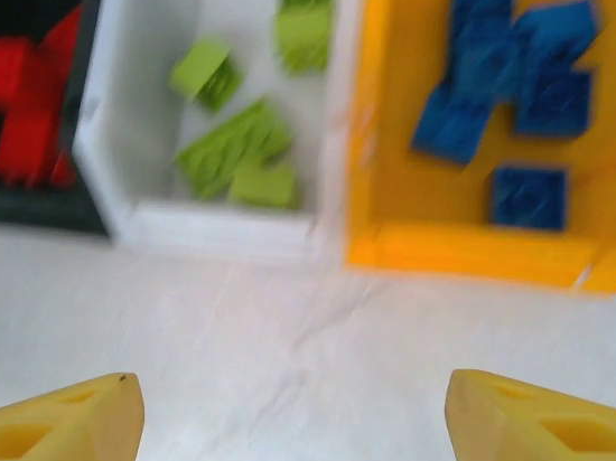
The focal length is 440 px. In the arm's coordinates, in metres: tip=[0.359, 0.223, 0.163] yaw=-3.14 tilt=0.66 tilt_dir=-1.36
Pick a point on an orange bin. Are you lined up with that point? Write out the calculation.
Orange bin: pixel (459, 252)
Where the gripper would land if lowered straight down: (335, 342)
Error right in the image: about 0.058 m
Error up in the image: about 0.042 m
Image right, in the arm's axes = (cos(yaw), sin(yaw)) = (cos(-3.14), sin(-3.14)) = (-1.000, -0.002)
Image up, in the arm's axes = (-sin(yaw), cos(yaw)) = (0.002, -1.000)
Move = error right * image right + error up * image up = 0.058 * (-1.000, -0.002) + 0.042 * (0.002, -1.000) = (-0.058, -0.042) m
Goal = tip + move = (0.359, 0.223) + (-0.058, -0.042) = (0.301, 0.181) m
Length of the move = sqrt((-0.058)^2 + (-0.042)^2) = 0.072 m
Lined up (within 0.02 m)? 0.072 >= 0.02, so no
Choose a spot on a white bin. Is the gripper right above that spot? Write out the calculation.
White bin: pixel (214, 231)
Where the gripper would land if lowered straight down: (335, 342)
Error right in the image: about -0.056 m
Error up in the image: about 0.056 m
Image right, in the arm's axes = (cos(yaw), sin(yaw)) = (cos(-3.14), sin(-3.14)) = (-1.000, -0.002)
Image up, in the arm's axes = (-sin(yaw), cos(yaw)) = (0.002, -1.000)
Move = error right * image right + error up * image up = -0.056 * (-1.000, -0.002) + 0.056 * (0.002, -1.000) = (0.056, -0.056) m
Goal = tip + move = (0.359, 0.223) + (0.056, -0.056) = (0.415, 0.167) m
Length of the move = sqrt(0.056^2 + (-0.056)^2) = 0.079 m
Lined up (within 0.02 m)? 0.079 >= 0.02, so no
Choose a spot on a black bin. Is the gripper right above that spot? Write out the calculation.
Black bin: pixel (24, 208)
Where the gripper would land if lowered straight down: (335, 342)
Error right in the image: about -0.166 m
Error up in the image: about 0.073 m
Image right, in the arm's axes = (cos(yaw), sin(yaw)) = (cos(-3.14), sin(-3.14)) = (-1.000, -0.002)
Image up, in the arm's axes = (-sin(yaw), cos(yaw)) = (0.002, -1.000)
Move = error right * image right + error up * image up = -0.166 * (-1.000, -0.002) + 0.073 * (0.002, -1.000) = (0.166, -0.073) m
Goal = tip + move = (0.359, 0.223) + (0.166, -0.073) = (0.525, 0.150) m
Length of the move = sqrt(0.166^2 + (-0.073)^2) = 0.181 m
Lined up (within 0.02 m)? 0.181 >= 0.02, so no
